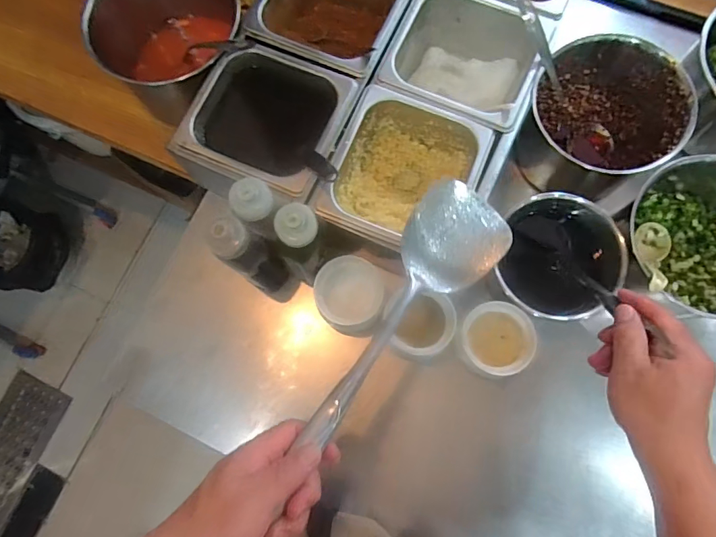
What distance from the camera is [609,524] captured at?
535 mm

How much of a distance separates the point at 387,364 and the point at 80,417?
1.254 m

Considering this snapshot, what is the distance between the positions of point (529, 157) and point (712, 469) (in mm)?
422

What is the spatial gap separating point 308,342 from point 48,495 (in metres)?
1.303

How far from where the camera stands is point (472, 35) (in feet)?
1.984

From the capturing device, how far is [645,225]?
59.0 cm

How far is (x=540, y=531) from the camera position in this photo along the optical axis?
0.537 m

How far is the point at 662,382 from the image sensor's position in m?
0.349

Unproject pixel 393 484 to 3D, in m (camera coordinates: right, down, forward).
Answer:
(0.044, 0.268, 0.573)

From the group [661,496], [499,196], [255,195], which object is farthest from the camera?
[499,196]

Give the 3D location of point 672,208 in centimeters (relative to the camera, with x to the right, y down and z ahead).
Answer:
(39.5, -7.6, 58.0)

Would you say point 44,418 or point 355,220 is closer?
point 355,220

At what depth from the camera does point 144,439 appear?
4.885ft

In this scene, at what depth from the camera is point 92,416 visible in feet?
4.670

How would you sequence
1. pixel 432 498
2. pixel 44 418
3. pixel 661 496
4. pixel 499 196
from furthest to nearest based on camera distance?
pixel 44 418, pixel 499 196, pixel 432 498, pixel 661 496

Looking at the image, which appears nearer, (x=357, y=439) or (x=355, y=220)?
(x=355, y=220)

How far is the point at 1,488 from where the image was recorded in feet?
4.556

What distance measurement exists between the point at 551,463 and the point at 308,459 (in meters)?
0.356

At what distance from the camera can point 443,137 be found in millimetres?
570

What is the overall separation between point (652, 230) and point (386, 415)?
41.3cm

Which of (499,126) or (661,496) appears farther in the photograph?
(499,126)

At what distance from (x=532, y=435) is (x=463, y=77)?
48.6 centimetres

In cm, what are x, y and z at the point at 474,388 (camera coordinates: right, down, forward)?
(14.6, 15.0, 57.9)
